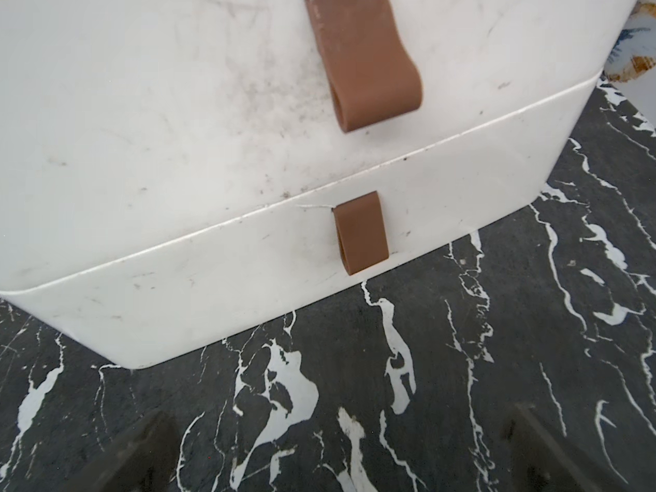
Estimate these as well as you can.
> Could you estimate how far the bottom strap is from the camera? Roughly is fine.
152 millimeters
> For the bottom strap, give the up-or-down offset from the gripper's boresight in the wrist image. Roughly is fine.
up: 18 millimeters
